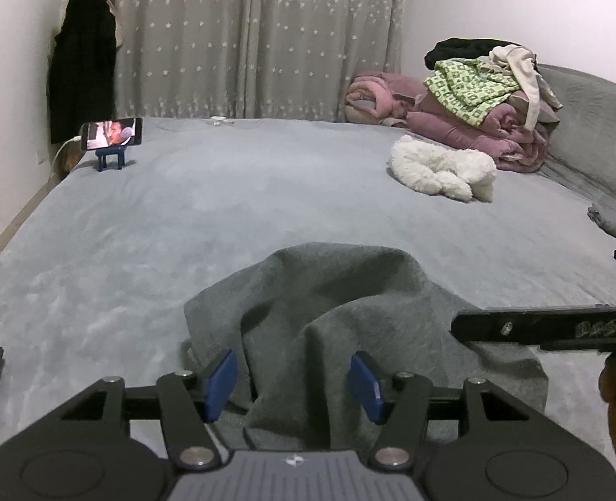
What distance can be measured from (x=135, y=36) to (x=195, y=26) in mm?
422

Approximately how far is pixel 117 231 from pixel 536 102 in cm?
162.8

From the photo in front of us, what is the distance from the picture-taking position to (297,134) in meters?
1.165

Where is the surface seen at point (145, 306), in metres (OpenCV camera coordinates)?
(-0.151, 0.050, 0.279)

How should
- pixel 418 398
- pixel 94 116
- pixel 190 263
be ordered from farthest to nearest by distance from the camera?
pixel 94 116 → pixel 190 263 → pixel 418 398

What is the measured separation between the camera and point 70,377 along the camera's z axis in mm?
190

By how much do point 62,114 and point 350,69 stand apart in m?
2.153

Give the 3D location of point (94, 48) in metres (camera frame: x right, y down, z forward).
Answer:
(-1.254, -1.268, 1.410)

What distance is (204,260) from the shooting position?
0.359m

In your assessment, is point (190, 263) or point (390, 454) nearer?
point (390, 454)

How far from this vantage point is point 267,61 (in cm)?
213.2

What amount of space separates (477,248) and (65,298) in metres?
0.568

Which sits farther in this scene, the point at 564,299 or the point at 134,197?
the point at 134,197

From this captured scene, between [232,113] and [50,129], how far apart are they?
1.329 metres

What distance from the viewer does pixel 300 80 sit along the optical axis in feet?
7.598

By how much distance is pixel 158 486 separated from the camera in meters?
0.044

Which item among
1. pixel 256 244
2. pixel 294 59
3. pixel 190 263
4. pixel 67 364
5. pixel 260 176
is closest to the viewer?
pixel 67 364

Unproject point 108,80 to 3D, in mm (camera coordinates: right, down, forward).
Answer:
(-1218, -1100, 1598)

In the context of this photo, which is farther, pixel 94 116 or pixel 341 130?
pixel 94 116

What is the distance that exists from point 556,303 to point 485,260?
0.134 m

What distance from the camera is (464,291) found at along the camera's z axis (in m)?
0.368

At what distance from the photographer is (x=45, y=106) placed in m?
1.469

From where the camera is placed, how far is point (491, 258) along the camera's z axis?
0.465m
